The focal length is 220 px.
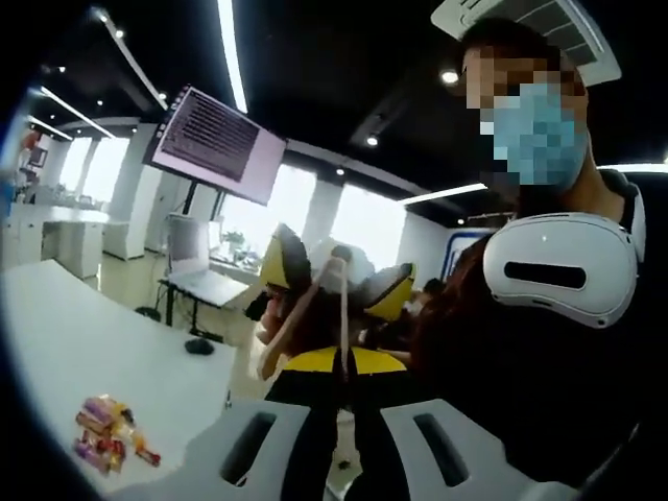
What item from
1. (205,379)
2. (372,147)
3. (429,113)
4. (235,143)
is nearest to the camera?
(205,379)

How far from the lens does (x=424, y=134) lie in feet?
8.184

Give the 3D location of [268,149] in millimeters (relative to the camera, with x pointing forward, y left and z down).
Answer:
(858, 326, -454)

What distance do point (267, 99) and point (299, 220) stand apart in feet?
8.016

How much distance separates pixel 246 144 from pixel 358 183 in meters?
3.969

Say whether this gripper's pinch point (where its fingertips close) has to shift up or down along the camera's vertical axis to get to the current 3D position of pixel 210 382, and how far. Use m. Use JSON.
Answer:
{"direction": "down", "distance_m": 0.276}

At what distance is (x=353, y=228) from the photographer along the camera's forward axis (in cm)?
459.5

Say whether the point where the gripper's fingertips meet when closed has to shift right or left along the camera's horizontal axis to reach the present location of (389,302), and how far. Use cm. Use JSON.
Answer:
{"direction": "right", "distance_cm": 2.6}

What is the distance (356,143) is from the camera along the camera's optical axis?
3.146 meters

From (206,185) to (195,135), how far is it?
0.198 m

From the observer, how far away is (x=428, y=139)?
100.97 inches

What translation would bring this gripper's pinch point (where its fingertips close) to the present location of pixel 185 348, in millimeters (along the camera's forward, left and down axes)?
(366, 470, 235)

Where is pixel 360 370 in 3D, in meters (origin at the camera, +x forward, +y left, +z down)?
(0.090, -0.008, 0.053)

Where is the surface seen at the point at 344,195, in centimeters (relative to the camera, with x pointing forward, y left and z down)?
(452.0, -4.5, -119.8)

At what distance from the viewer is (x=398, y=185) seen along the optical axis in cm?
399.6

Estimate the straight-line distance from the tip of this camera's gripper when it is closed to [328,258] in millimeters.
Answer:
97

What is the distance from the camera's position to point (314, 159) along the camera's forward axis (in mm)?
3985

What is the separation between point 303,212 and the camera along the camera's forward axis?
432.9 cm

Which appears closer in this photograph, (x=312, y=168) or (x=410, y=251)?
(x=312, y=168)

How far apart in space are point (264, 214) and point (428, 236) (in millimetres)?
3745

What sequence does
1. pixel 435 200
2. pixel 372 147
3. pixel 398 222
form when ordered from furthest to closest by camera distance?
pixel 398 222 > pixel 435 200 > pixel 372 147

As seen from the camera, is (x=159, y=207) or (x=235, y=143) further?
(x=159, y=207)

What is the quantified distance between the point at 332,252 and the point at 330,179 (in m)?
4.478

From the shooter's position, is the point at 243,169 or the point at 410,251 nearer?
the point at 243,169

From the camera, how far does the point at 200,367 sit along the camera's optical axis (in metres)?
0.446

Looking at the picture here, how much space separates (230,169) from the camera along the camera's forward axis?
0.729 meters

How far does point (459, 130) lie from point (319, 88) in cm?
180.2
